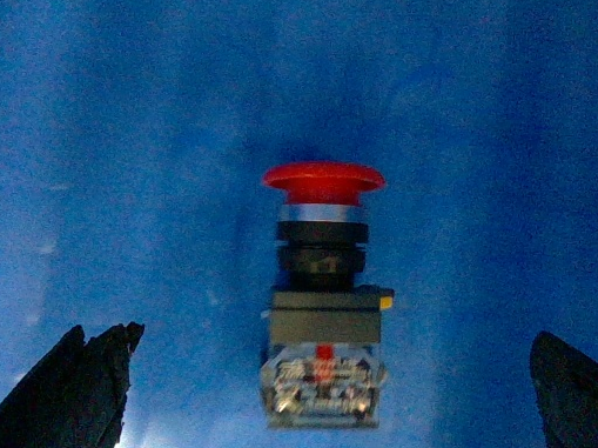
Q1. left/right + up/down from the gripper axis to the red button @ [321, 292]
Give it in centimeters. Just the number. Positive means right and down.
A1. [0.2, 2.2]

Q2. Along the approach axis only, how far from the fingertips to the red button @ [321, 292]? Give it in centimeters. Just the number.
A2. 4.9

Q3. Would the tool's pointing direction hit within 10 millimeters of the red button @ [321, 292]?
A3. no

